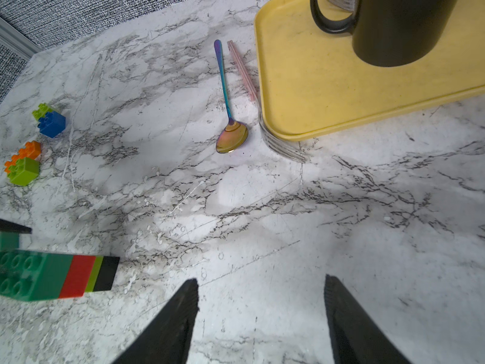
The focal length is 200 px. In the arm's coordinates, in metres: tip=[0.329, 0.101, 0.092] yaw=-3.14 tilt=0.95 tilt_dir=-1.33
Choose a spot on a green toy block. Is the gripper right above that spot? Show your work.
Green toy block: at (22, 274)
Going straight down, the gripper lands at: (291, 288)
Gap right in the picture ≈ -0.191 m
Gap up in the picture ≈ 0.006 m
Picture right, in the arm's axes = (cos(yaw), sin(yaw)) = (cos(-3.14), sin(-3.14)) = (-1.000, -0.002)
Picture up, in the arm's axes = (-sin(yaw), cos(yaw)) = (0.002, -1.000)
Move = gap right × picture right + gap up × picture up = -0.191 × (-1.000, -0.002) + 0.006 × (0.002, -1.000) = (0.191, -0.006) m
Target = tip + move = (0.329, 0.101) + (0.191, -0.006) = (0.520, 0.095) m
Distance to move = √(0.191² + (-0.006)²) = 0.191 m
Lined up (within 0.02 m)? 0.191 ≥ 0.02, so no
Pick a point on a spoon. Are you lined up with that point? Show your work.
Spoon: at (235, 133)
Going straight down, the gripper lands at: (291, 288)
Gap right in the picture ≈ -0.052 m
Gap up in the picture ≈ 0.142 m
Picture right, in the arm's axes = (cos(yaw), sin(yaw)) = (cos(-3.14), sin(-3.14)) = (-1.000, -0.002)
Picture up, in the arm's axes = (-sin(yaw), cos(yaw)) = (0.002, -1.000)
Move = gap right × picture right + gap up × picture up = -0.052 × (-1.000, -0.002) + 0.142 × (0.002, -1.000) = (0.052, -0.142) m
Target = tip + move = (0.329, 0.101) + (0.052, -0.142) = (0.381, -0.041) m
Distance to move = √(0.052² + (-0.142)²) = 0.151 m
Lined up (within 0.02 m)? 0.151 ≥ 0.02, so no
